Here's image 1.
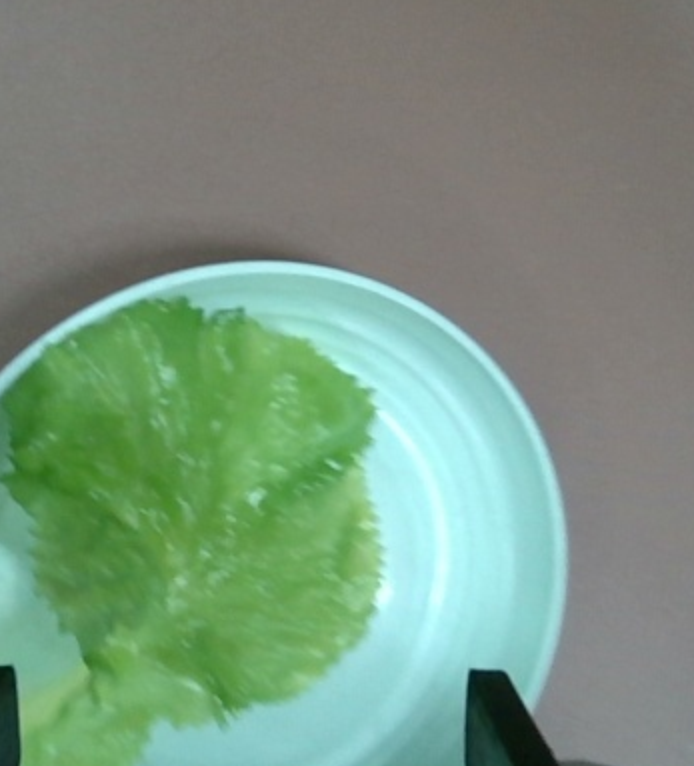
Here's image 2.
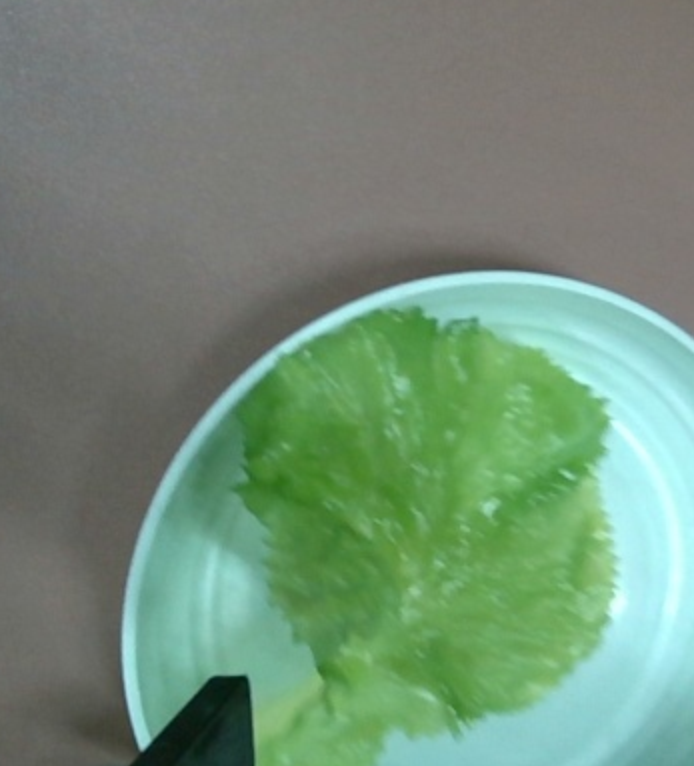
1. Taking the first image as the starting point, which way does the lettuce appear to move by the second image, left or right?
right
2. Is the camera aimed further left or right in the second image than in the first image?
left
